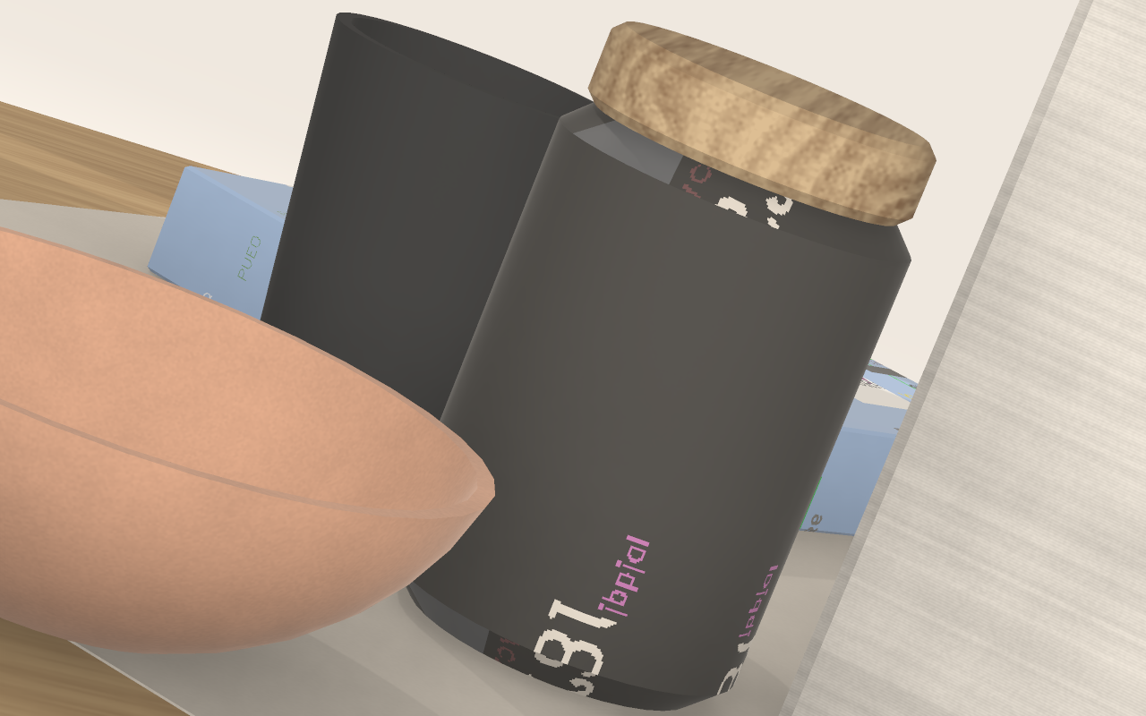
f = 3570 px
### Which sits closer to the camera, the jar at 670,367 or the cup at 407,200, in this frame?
jar

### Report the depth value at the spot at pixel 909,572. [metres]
0.644

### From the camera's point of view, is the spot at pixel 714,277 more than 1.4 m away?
nope

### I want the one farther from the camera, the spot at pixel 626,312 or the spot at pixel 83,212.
spot at pixel 83,212

